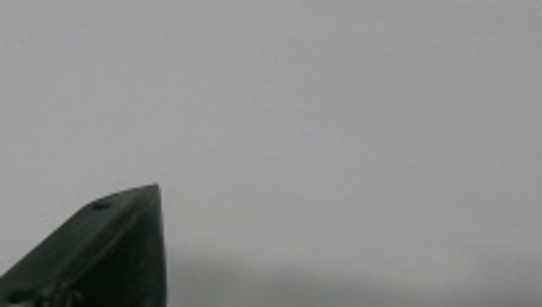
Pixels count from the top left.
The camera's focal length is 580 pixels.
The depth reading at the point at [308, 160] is 15.8 cm.
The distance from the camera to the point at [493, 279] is 12.9 cm.
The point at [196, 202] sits 15.0 cm from the camera.
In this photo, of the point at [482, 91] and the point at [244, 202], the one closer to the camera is the point at [244, 202].
